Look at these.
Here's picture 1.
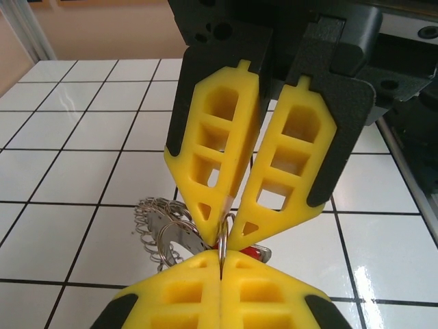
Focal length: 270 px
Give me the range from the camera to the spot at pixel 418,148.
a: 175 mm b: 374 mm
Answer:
b
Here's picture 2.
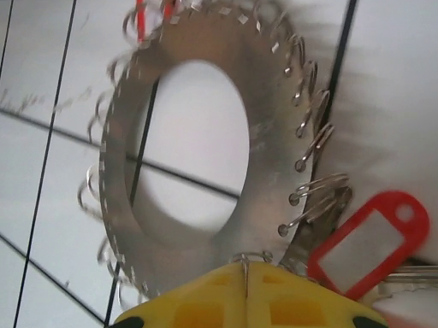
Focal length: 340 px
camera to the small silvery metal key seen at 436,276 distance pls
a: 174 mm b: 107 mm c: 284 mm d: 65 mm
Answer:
b
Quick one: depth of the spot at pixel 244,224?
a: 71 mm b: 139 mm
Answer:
b
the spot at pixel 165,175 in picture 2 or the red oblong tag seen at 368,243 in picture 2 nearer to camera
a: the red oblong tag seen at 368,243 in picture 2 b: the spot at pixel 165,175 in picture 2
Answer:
a
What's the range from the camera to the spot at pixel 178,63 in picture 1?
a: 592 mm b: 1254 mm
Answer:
a
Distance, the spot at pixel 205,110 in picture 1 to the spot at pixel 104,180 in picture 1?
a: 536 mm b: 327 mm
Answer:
b
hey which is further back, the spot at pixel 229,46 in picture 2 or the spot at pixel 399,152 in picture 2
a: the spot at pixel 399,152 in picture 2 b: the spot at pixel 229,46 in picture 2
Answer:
b
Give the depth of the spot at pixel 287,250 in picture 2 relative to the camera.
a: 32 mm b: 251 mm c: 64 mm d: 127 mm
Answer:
d
